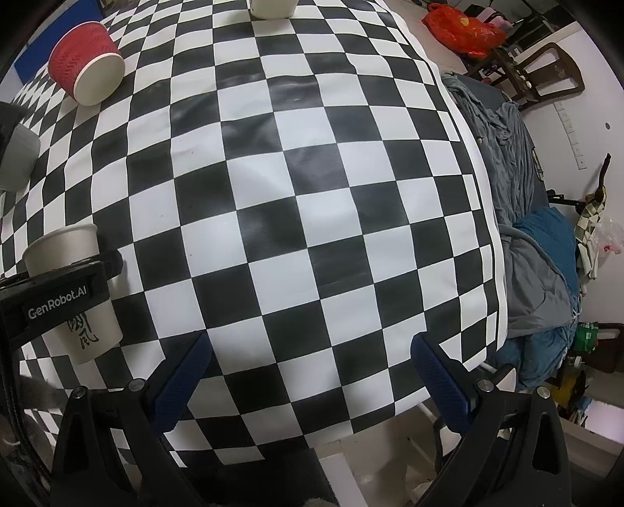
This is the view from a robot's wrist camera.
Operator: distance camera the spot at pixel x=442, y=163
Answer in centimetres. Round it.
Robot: Roughly 20 cm.
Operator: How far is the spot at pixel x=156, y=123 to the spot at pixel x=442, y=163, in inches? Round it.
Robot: My estimate is 11 in.
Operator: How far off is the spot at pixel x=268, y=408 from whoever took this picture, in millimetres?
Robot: It's roughly 176 mm from the lens.
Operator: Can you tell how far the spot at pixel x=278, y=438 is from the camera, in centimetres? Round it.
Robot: The spot at pixel x=278, y=438 sits about 18 cm away.
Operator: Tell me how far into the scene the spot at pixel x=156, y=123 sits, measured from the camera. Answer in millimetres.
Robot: The depth is 153 mm.
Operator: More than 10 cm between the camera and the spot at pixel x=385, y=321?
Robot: yes
